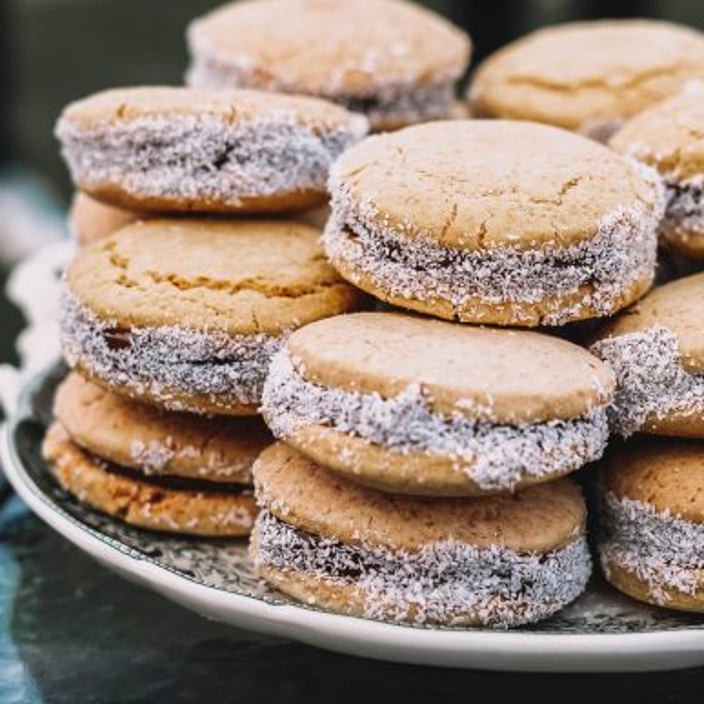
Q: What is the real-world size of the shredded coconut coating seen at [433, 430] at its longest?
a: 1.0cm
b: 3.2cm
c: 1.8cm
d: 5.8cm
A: d: 5.8cm
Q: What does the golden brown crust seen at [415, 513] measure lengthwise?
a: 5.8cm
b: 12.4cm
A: a: 5.8cm
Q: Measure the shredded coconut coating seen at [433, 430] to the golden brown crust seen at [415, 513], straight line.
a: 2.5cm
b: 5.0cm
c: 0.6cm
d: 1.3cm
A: a: 2.5cm
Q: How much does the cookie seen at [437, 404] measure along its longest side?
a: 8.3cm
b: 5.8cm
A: b: 5.8cm
